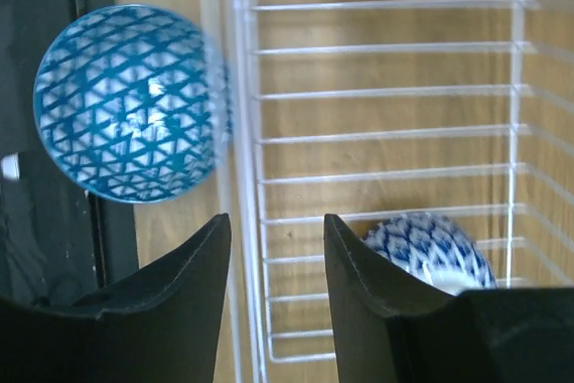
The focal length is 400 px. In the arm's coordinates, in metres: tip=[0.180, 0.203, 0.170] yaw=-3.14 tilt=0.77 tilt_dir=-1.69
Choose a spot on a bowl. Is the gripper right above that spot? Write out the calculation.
Bowl: pixel (126, 108)
Spot straight below the gripper: (261, 174)
Offset right in the image ≈ -0.078 m
Offset up in the image ≈ 0.048 m
Image right, in the arm's axes = (cos(yaw), sin(yaw)) = (cos(-3.14), sin(-3.14)) = (-1.000, -0.002)
Image up, in the arm's axes = (-sin(yaw), cos(yaw)) = (0.002, -1.000)
Move = offset right × image right + offset up × image up = -0.078 × (-1.000, -0.002) + 0.048 × (0.002, -1.000) = (0.078, -0.048) m
New position = tip + move = (0.180, 0.203) + (0.078, -0.048) = (0.258, 0.155) m
Length of the move = √(0.078² + (-0.048)²) = 0.092 m
Lined up (within 0.02 m)? 0.092 ≥ 0.02, so no
